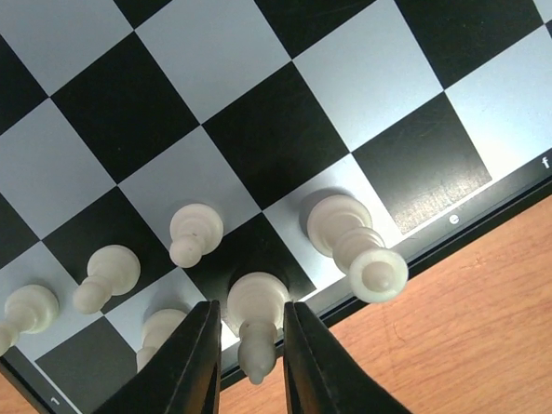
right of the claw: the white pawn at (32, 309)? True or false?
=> False
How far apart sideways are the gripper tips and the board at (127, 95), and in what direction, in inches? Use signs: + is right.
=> -1.4
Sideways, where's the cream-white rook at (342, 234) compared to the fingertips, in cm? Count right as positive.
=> 2.1
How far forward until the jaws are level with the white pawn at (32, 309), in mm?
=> 13
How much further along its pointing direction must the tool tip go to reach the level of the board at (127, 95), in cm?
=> 3.4
